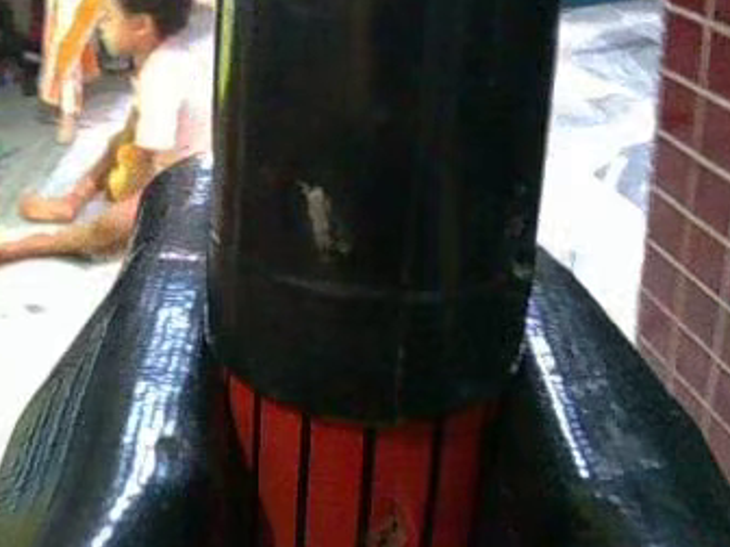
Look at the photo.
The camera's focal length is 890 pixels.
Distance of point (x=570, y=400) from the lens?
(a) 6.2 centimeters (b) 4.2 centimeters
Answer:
a
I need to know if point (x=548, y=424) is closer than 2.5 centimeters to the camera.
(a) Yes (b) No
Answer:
b
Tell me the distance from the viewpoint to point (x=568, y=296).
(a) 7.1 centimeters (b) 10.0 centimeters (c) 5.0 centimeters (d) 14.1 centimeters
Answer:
a
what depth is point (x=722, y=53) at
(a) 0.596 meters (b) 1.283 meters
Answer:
a
